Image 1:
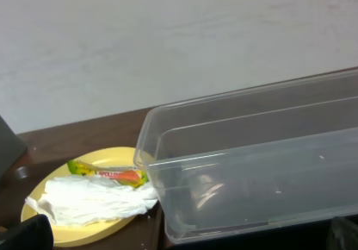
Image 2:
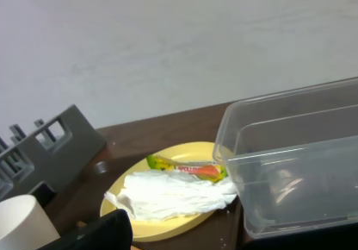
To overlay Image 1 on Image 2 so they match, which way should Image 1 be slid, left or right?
right
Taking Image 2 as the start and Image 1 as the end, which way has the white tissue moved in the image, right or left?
left
